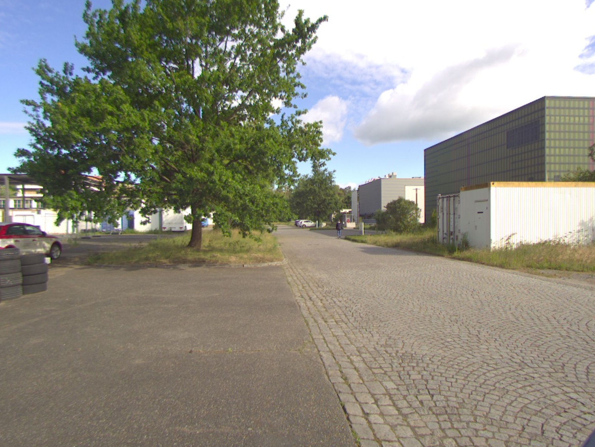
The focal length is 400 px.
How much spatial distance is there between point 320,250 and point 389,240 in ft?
16.3

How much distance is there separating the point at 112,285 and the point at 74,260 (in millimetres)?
7304

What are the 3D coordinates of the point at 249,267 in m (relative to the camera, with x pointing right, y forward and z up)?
(-1.61, 13.19, -1.41)

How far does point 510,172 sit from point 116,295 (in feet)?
116

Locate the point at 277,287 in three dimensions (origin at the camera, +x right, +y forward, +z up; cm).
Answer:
(-44, 891, -139)

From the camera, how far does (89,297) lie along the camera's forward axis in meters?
7.74

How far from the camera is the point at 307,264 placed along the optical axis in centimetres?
1410

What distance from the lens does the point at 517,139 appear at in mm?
33707

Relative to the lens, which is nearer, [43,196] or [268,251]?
[43,196]

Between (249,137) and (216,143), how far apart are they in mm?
1466

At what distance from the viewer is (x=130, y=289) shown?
8.65m

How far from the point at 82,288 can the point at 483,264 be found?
1136 centimetres

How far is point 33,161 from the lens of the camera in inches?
524

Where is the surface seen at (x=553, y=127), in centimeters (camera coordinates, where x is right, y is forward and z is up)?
(1956, 3018, 703)

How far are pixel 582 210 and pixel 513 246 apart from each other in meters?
4.06

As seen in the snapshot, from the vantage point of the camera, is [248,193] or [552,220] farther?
[552,220]

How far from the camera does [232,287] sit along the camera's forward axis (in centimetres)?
884

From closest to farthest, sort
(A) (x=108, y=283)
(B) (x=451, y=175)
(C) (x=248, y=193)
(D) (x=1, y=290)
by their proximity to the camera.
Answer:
(D) (x=1, y=290) → (A) (x=108, y=283) → (C) (x=248, y=193) → (B) (x=451, y=175)

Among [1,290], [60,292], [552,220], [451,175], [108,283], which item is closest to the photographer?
[1,290]

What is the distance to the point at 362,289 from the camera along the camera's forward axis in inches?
340

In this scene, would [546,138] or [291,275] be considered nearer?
[291,275]

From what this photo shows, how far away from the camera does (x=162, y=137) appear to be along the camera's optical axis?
15.0m

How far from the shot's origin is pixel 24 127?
1428 cm
